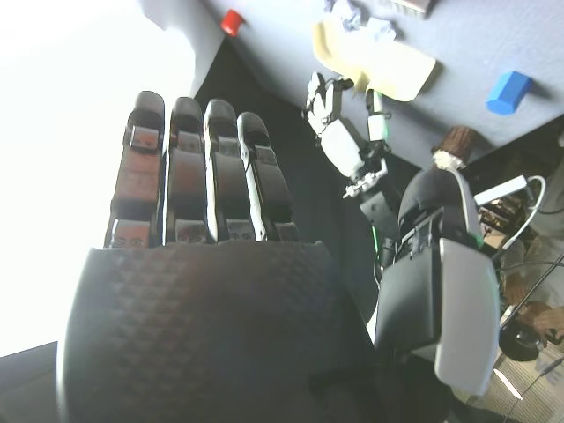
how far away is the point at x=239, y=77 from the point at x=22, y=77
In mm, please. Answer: ~492 millimeters
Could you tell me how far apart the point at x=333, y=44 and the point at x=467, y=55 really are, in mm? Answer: ~203 millimeters
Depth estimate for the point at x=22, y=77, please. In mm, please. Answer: ~389 millimeters
